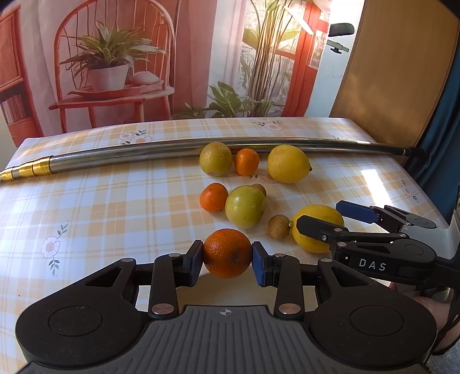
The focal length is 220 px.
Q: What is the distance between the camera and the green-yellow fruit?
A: 25.1cm from the camera.
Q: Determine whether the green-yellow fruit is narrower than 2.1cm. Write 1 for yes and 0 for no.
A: 0
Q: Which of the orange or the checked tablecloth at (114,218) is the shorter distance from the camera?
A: The orange sits closer.
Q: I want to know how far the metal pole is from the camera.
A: I'd say 32.9cm.
